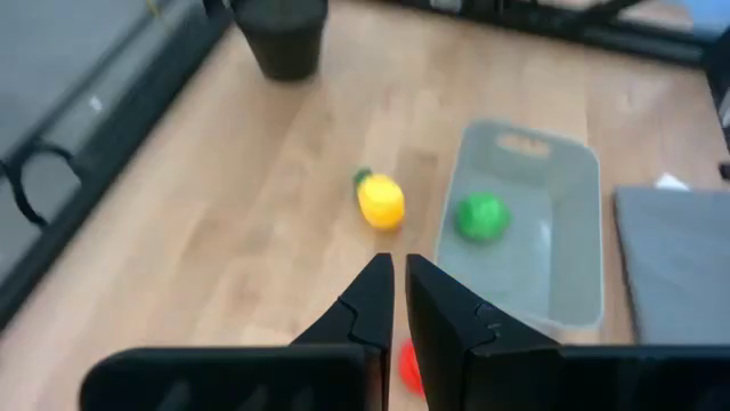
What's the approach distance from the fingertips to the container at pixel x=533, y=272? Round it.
25 cm
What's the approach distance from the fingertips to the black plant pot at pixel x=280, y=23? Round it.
37 cm
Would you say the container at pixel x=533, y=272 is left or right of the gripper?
right
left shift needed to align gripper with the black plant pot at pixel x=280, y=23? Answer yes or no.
yes
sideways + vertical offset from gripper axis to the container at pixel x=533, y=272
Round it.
16 cm to the right, 14 cm down
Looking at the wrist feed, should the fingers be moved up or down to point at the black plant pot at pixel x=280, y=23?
up
